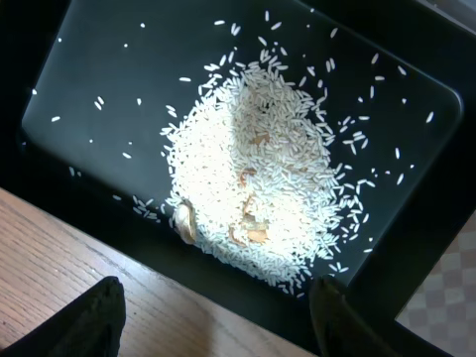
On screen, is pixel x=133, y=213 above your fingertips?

yes

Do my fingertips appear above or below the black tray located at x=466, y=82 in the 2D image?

below

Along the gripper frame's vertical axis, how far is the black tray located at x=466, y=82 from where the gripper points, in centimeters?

4.1 up

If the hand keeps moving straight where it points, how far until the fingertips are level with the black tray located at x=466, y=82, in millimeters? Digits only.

121

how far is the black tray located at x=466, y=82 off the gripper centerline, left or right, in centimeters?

14.7 to the right

